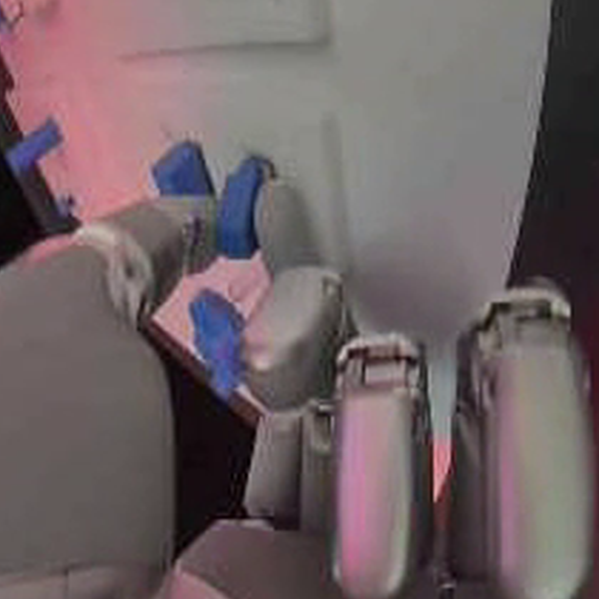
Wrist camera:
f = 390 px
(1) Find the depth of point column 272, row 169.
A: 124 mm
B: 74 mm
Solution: A
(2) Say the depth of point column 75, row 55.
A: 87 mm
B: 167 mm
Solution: B
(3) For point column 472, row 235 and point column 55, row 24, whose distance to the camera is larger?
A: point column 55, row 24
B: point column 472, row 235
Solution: A
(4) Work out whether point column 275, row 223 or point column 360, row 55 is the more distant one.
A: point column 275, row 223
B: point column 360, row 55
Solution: A
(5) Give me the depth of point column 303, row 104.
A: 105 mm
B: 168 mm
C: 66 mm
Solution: A
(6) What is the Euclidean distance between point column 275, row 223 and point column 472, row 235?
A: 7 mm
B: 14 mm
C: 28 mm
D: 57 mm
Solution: D
